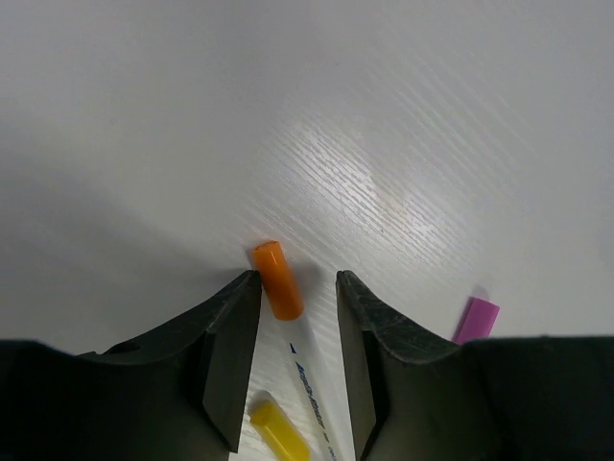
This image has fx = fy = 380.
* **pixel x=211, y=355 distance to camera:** 8.0 cm.
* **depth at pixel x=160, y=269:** 14.1 cm.
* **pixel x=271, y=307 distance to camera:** 15.3 cm.
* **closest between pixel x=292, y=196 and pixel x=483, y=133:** Pixel x=292, y=196.
